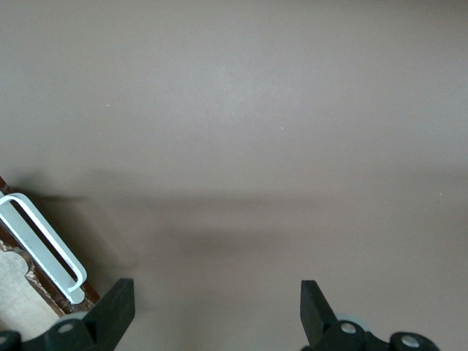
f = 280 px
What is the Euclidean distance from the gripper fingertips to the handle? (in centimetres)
40.0 centimeters

